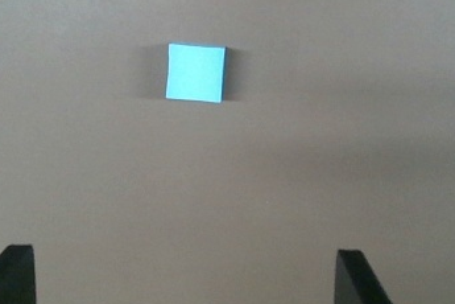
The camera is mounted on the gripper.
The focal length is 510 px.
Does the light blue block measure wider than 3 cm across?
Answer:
yes
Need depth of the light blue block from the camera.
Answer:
about 55.9 cm
